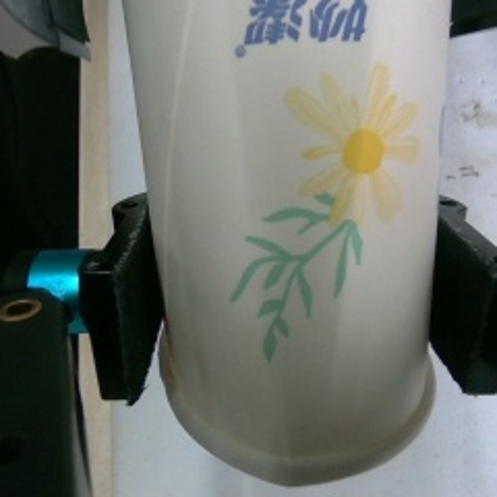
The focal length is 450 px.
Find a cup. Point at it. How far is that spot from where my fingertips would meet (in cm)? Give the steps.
Where the fingertips would meet: at (283, 274), depth ~ 11.2 cm
Cup: at (288, 88), depth ~ 6.7 cm
Forward = object depth - fingertip depth = 6.7 - 11.2 = -4.5 cm
Right of the fingertips ~ -0.3 cm
Down from the fingertips ~ -3.0 cm
Total distance = sqrt(forward**2 + right**2 + down**2) = sqrt((-4.5)**2 + (-0.3)**2 + (-3.0)**2) = 5.4 cm
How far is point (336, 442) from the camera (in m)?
0.08
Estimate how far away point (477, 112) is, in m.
0.21
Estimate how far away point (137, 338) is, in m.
0.09
